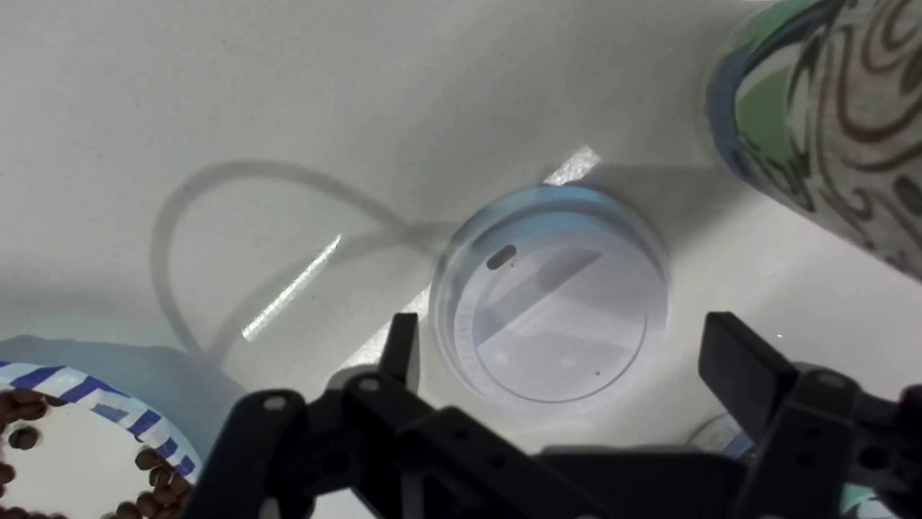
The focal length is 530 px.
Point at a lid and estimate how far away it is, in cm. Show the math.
Position in the image: (555, 311)
Edges: (467, 385), (627, 205)
Apparent span = √((627 − 467)² + (385 − 205)²) = 241 px
Physical span ≈ 9.2 cm
Distance = focal length × physical span / apparent span = 530 × 9.2 / 241 = 20.2 cm
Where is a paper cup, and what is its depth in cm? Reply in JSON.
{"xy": [828, 137], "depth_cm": 10.9}
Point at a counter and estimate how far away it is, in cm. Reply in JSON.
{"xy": [324, 86], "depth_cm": 17.0}
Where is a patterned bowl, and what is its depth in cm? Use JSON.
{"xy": [80, 390], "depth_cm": 16.1}
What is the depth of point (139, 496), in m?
0.216
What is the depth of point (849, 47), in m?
0.106
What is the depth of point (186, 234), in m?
0.183
